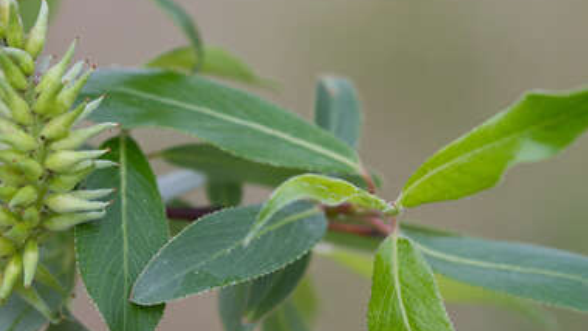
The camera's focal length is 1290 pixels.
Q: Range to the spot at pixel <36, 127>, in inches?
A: Around 5.5 inches
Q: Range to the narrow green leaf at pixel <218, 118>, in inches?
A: Around 6.6 inches
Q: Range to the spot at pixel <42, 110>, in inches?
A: Around 5.5 inches
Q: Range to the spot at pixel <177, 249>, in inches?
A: Around 5.8 inches
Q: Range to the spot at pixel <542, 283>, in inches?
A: Around 6.4 inches
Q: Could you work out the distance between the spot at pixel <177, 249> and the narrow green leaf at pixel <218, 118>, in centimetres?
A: Around 2.6 centimetres
